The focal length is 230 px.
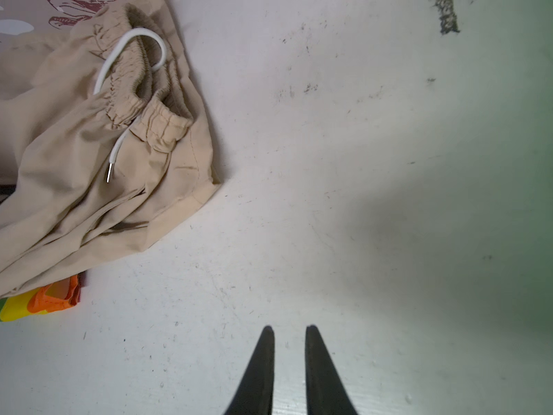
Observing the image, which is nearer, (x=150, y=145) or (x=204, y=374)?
(x=204, y=374)

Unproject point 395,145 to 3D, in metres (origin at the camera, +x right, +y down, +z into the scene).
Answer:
(0.079, -0.038, 0.149)

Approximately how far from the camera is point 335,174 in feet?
0.541

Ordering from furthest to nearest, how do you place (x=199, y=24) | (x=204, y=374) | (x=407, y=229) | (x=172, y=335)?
1. (x=199, y=24)
2. (x=172, y=335)
3. (x=204, y=374)
4. (x=407, y=229)

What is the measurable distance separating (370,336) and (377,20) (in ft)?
0.680

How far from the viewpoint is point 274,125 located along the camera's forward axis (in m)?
0.196

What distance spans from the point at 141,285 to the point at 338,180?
0.212 m

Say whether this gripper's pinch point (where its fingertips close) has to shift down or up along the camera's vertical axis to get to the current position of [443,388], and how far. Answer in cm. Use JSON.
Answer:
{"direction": "down", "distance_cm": 4.1}

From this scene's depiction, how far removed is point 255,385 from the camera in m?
0.066

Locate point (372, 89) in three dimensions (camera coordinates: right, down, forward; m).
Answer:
(0.069, -0.079, 0.162)

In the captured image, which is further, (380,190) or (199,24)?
(199,24)

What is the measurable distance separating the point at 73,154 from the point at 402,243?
0.309m

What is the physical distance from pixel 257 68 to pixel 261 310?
7.68 inches

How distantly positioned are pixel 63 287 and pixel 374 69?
366 mm

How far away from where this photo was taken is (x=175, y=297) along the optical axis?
21.6 centimetres

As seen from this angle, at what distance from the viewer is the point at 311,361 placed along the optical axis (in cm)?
7.3

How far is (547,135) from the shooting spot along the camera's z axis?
0.375 ft

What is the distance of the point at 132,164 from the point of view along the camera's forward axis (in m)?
0.246

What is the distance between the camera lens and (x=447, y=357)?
121 mm

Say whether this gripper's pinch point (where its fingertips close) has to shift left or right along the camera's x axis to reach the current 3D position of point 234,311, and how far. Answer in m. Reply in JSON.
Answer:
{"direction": "left", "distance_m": 0.037}

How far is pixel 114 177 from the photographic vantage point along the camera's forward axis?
0.250m

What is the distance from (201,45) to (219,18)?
0.032 meters

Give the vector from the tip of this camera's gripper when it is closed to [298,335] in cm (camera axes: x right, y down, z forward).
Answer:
(1.1, 3.3, 6.5)

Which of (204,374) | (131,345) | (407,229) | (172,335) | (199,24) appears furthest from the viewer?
(199,24)

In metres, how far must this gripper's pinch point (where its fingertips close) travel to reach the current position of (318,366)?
0.026

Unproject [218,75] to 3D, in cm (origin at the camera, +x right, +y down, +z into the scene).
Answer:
(-5.7, -12.5, 23.7)

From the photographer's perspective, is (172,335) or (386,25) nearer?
(386,25)
